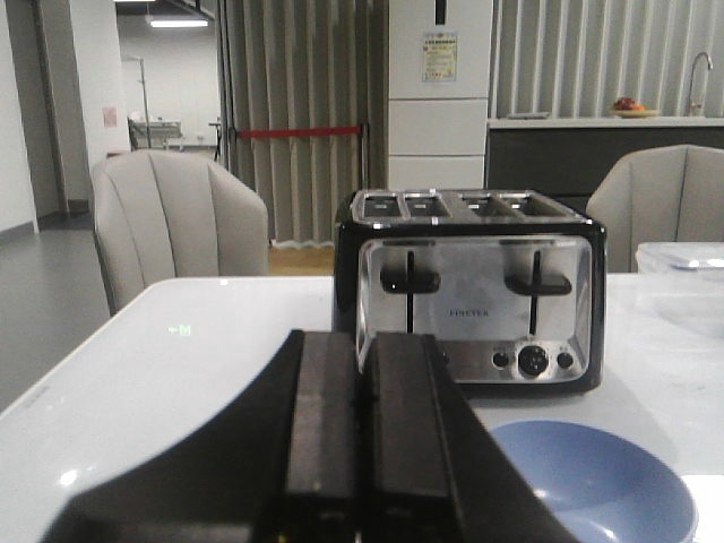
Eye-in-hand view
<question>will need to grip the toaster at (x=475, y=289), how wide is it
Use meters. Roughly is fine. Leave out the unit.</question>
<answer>0.25</answer>
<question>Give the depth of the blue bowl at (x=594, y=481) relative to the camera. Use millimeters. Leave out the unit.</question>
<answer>389</answer>
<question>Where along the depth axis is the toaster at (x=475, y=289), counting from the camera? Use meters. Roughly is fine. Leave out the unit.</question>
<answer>0.51</answer>
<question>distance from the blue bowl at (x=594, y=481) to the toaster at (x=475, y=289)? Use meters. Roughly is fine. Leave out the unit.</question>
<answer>0.18</answer>
